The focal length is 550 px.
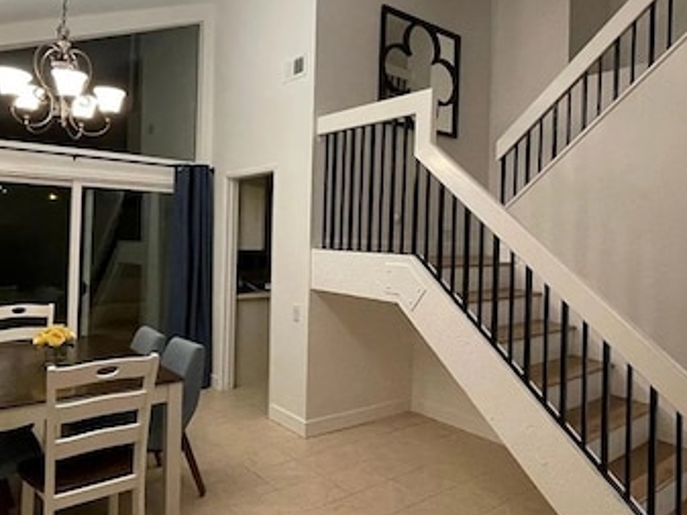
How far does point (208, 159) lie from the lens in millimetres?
5566

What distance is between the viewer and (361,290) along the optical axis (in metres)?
3.75

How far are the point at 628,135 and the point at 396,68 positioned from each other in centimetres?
209

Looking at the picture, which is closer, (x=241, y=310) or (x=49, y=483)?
(x=49, y=483)

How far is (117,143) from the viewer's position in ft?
17.3

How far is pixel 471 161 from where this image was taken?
5.17 m

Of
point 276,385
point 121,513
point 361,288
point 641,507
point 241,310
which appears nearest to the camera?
point 641,507

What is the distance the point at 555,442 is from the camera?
2.46 metres

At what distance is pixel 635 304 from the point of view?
10.4ft

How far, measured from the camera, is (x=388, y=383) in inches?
186

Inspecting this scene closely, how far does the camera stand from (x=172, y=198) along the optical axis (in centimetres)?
545

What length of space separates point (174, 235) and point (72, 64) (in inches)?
86.1

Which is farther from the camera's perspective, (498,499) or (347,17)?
(347,17)

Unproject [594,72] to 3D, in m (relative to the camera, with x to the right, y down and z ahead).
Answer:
(2.12, -1.56, 4.38)

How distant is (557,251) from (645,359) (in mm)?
1667

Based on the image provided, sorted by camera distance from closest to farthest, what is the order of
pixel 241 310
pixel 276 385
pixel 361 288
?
pixel 361 288, pixel 276 385, pixel 241 310

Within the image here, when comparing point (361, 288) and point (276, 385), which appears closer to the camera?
point (361, 288)

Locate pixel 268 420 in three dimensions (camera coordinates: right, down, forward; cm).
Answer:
(-58, 131, 461)

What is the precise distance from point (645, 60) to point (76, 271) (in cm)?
528

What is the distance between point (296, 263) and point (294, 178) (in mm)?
677

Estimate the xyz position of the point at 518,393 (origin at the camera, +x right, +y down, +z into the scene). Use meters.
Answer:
(0.85, 0.65, 2.60)

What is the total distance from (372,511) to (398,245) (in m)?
2.00

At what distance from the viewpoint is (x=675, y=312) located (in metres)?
2.97
